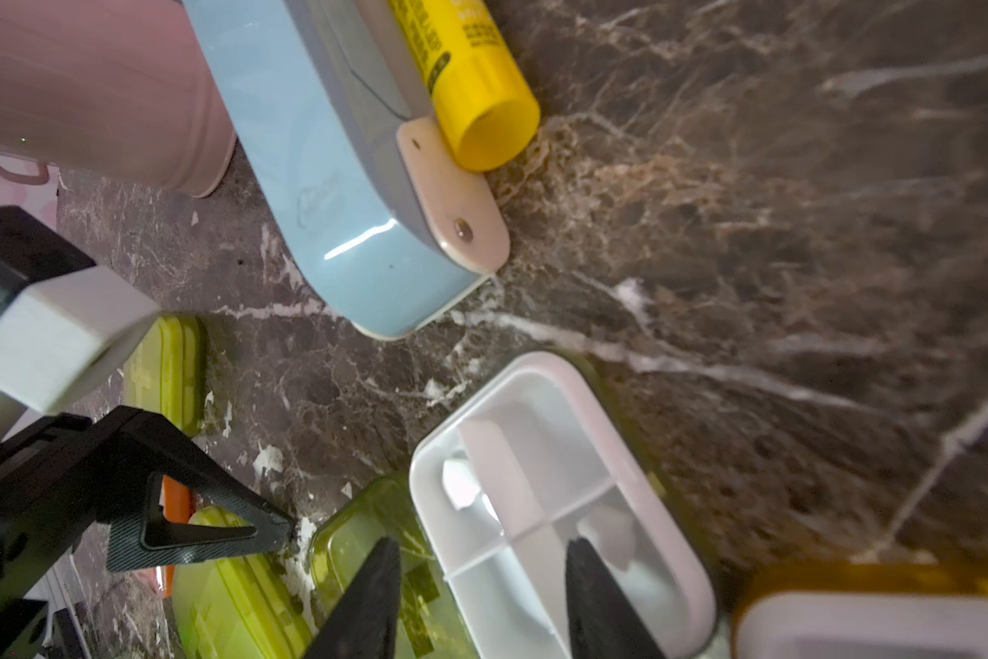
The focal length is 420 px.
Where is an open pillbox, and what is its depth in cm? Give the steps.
Location: (558, 496)
Endpoints: (444, 580), (658, 483)
Span in pixels = sqrt((658 - 444)**2 + (580 - 483)**2) = 235 px
Actual span ~ 6.3 cm
Distance = focal length * actual span / span in pixels = 420 * 6.3 / 235 = 11.3 cm
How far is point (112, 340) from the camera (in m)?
0.115
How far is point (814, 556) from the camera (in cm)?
8.5
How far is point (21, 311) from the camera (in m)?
0.103
